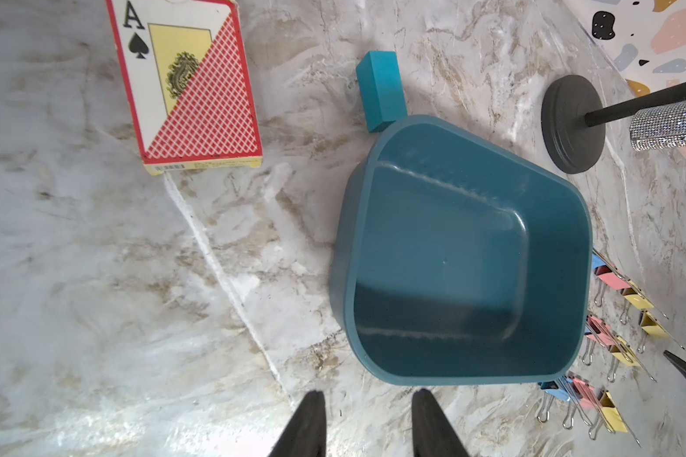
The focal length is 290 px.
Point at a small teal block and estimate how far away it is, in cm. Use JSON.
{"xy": [380, 91], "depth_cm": 22.5}
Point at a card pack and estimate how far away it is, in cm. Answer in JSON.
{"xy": [183, 80], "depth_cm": 17.1}
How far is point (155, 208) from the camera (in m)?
0.180
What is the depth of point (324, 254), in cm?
22.9
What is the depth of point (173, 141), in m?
0.168
